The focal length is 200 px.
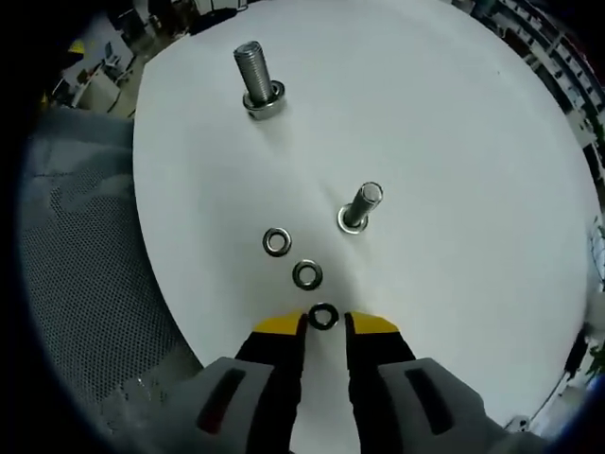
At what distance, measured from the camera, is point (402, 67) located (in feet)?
0.529

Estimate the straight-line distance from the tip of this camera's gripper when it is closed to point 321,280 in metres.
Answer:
0.021

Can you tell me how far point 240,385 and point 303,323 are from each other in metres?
0.058

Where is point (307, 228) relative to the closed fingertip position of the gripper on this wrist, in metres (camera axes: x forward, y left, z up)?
(0.007, 0.017, 0.054)

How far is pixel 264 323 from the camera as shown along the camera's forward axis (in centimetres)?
8.9

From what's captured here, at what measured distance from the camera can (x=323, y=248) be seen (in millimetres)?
132

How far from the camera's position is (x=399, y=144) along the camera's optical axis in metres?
0.143

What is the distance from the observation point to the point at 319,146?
0.472ft

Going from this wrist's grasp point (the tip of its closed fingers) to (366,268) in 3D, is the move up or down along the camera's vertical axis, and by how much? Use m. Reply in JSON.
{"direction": "up", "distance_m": 0.027}

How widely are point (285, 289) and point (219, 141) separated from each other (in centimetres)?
13.4

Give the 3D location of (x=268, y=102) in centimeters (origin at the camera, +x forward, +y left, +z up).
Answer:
(13.3, 3.7, 9.8)

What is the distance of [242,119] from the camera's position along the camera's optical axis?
5.94 inches

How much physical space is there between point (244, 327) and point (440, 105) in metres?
0.271

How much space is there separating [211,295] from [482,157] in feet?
0.904

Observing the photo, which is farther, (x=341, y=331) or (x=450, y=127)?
(x=450, y=127)

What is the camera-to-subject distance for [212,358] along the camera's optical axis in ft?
0.395

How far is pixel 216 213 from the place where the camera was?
5.43 inches

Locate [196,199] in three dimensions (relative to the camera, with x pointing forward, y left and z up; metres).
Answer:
(0.140, 0.097, 0.022)

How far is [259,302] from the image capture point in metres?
0.127

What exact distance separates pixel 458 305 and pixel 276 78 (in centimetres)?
26.6

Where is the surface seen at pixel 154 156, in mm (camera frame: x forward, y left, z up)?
(151, 171, 74)

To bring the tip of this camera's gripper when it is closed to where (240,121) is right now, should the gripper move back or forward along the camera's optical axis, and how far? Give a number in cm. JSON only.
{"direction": "forward", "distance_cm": 2.3}

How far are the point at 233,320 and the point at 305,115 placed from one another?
0.170 meters

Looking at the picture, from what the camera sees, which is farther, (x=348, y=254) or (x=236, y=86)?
(x=236, y=86)
